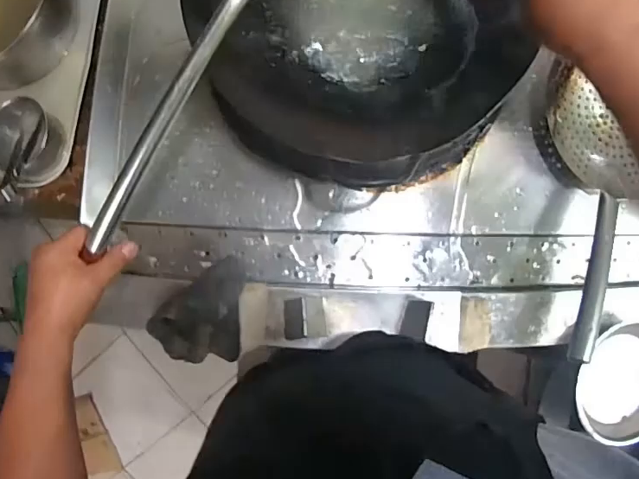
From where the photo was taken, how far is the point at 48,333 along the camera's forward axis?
431 millimetres

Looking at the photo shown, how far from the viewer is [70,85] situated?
0.782 m

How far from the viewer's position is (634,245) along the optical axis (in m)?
0.724

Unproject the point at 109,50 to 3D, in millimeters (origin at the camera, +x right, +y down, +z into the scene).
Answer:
(-319, -286, 732)

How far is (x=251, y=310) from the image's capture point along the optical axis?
0.679 m

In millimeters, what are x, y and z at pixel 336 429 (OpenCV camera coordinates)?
(13, 127, 339)

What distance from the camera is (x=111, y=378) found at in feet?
4.700

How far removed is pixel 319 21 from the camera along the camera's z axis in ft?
2.166

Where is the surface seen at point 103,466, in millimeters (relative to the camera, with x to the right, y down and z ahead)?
(-626, 709, 1412)

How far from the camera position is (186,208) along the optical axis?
0.735 meters

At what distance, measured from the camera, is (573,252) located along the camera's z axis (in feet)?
2.390

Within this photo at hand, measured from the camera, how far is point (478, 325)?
0.677 metres
